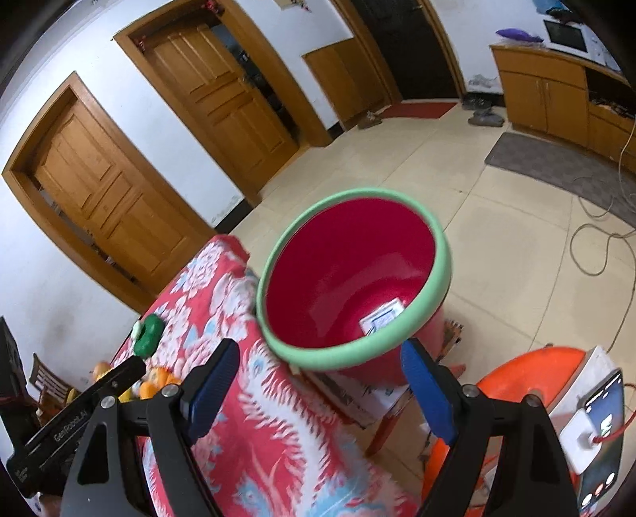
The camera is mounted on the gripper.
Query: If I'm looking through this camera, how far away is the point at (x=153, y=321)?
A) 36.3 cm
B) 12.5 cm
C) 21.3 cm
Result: A
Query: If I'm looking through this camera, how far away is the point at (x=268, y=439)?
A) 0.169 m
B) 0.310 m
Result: A
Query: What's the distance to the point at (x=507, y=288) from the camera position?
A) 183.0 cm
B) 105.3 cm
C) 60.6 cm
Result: C
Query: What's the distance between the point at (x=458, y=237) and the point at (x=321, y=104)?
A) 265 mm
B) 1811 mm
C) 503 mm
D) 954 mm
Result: B
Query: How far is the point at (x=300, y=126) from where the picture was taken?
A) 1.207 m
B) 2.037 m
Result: B
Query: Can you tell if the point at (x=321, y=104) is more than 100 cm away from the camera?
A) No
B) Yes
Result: B
